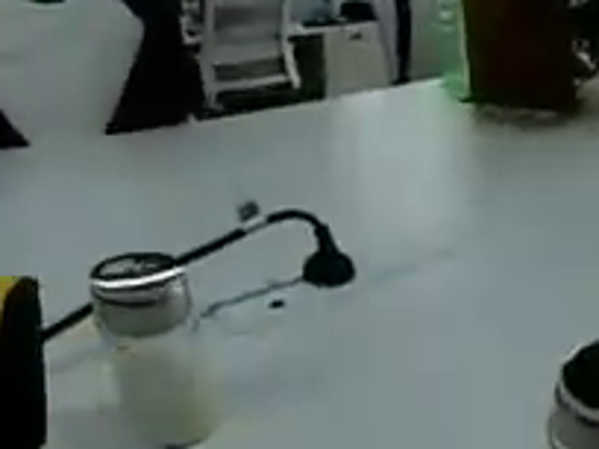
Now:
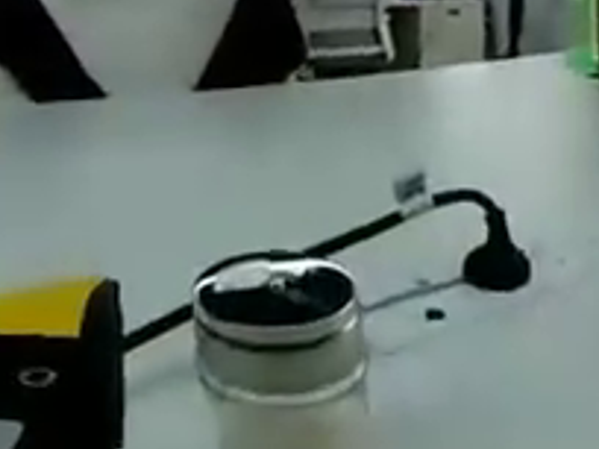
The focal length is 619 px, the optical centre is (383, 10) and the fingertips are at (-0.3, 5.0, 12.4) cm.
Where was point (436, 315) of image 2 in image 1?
[278, 305]
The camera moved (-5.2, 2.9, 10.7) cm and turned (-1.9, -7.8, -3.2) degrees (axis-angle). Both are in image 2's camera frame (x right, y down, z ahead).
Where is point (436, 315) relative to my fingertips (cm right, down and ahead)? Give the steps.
In image 1: (278, 305)
Lens distortion: too large to triangulate
Estimated depth ≈ 27.8 cm
Right of the camera ≈ 2.6 cm
Down from the camera ≈ 15.1 cm
Offset = (right, down, depth) - fingertips = (2.6, 15.1, 27.8) - (-0.3, 5.0, 12.4) = (2.9, 10.1, 15.4) cm
Between the fingers? no
